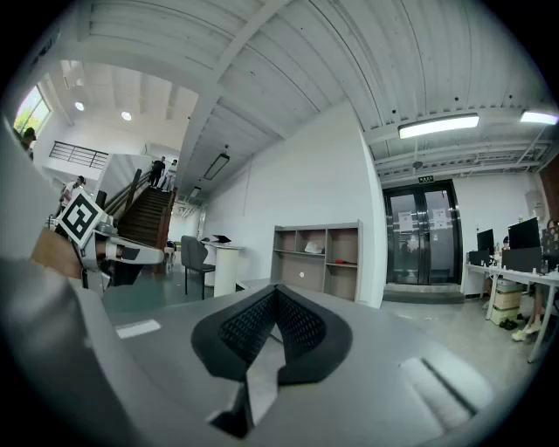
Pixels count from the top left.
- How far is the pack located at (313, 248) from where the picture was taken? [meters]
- Estimated at 1.109 meters.
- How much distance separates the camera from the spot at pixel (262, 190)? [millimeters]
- About 2010 millimeters.
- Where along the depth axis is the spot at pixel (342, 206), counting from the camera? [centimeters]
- It's roughly 107.8 centimeters from the lens.
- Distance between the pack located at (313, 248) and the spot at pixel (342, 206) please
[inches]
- The distance is about 17.6 inches.
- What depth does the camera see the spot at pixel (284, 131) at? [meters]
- It's 1.695 meters away.
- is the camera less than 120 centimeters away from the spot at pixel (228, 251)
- no
